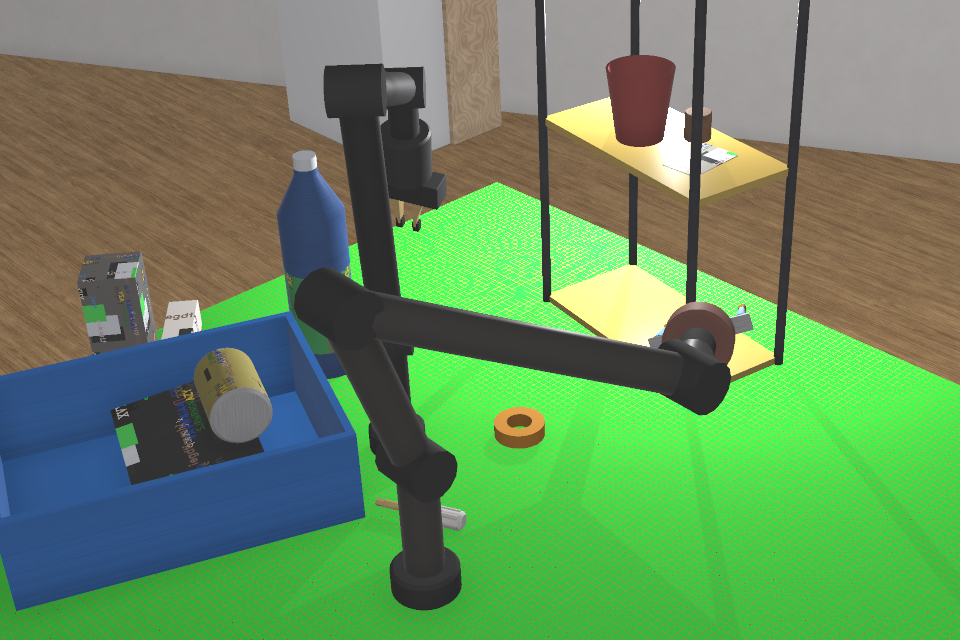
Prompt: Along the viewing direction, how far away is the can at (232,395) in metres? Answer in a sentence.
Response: I'd estimate 1.66 meters.

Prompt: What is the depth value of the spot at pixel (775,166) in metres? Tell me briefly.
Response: About 1.79 meters.

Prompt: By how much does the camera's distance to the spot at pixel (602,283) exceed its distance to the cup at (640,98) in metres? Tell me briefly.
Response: 0.31 meters farther.

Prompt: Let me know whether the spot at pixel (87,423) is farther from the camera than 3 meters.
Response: No

